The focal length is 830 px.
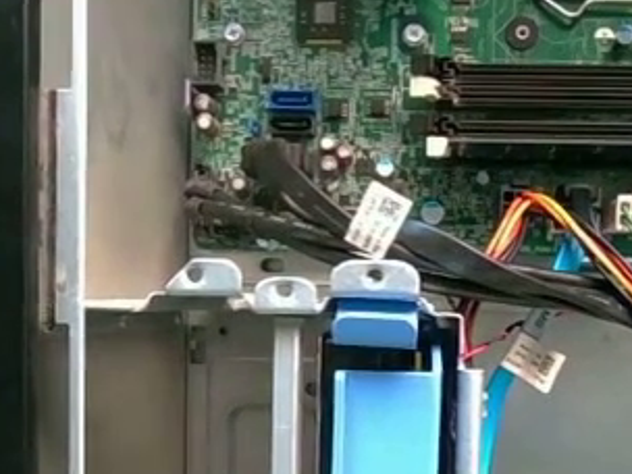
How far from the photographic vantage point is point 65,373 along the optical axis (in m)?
0.158

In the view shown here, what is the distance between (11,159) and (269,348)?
7.01 inches

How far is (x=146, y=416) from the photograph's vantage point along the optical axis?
271 millimetres

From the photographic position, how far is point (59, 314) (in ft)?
0.521

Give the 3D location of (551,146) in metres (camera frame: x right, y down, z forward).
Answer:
(0.077, -0.029, 0.269)

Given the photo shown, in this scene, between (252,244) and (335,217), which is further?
(252,244)

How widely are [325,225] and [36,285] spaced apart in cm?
10.6

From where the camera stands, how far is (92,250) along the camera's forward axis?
8.90 inches

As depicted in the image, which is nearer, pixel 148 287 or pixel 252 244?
pixel 148 287

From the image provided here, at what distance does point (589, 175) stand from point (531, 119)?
0.029 meters

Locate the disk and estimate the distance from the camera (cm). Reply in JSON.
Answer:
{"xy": [383, 429], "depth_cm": 16.0}

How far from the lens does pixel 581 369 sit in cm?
31.0

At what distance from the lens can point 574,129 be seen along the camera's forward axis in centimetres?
29.0

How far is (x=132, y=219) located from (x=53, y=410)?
0.350 ft

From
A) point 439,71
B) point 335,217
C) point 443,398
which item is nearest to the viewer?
point 443,398

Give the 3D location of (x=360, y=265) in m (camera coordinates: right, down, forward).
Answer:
(0.009, 0.006, 0.162)

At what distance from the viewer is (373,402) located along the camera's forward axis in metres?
0.161

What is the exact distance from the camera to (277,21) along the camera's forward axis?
12.39 inches
